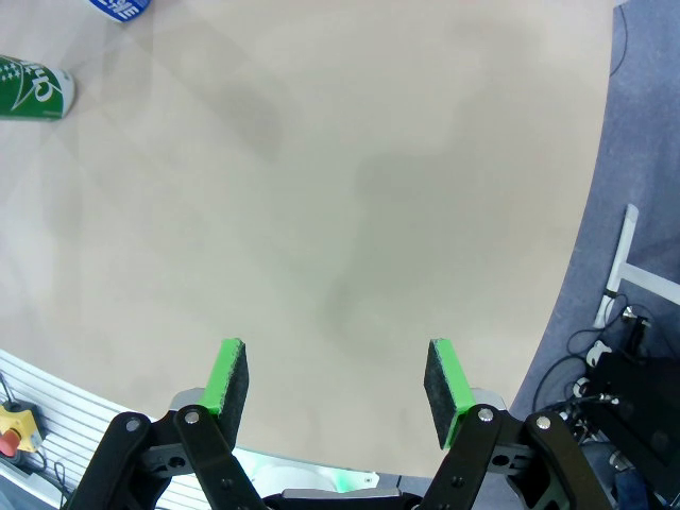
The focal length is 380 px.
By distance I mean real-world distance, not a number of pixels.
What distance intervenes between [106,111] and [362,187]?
242 mm

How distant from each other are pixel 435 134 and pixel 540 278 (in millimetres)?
168

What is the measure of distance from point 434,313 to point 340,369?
0.098 meters

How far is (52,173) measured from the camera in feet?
0.950

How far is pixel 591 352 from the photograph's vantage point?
48.67 inches

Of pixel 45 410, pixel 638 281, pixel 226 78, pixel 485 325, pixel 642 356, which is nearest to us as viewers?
pixel 226 78

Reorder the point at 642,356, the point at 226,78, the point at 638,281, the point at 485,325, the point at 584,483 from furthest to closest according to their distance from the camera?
1. the point at 642,356
2. the point at 638,281
3. the point at 485,325
4. the point at 226,78
5. the point at 584,483

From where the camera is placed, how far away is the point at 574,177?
0.311 m

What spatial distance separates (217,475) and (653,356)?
74.73 inches

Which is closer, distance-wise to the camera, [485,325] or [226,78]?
[226,78]

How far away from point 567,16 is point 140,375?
22.02 inches

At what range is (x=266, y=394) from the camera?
34.4 cm

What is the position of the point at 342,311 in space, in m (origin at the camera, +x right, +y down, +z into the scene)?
(0.001, 0.042, 0.329)

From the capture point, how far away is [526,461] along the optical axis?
87 millimetres

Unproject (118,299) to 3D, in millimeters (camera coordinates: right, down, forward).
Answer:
(-209, 34, 318)

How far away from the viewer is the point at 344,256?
31.8cm

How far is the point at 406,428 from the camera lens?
0.360 meters

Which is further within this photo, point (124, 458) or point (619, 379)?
point (619, 379)

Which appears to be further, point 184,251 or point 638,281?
point 638,281

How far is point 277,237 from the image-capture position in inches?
12.29

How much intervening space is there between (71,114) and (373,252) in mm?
313

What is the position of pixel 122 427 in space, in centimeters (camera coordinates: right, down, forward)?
(-5.7, 4.3, 8.3)

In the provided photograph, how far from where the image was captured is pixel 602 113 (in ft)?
0.978
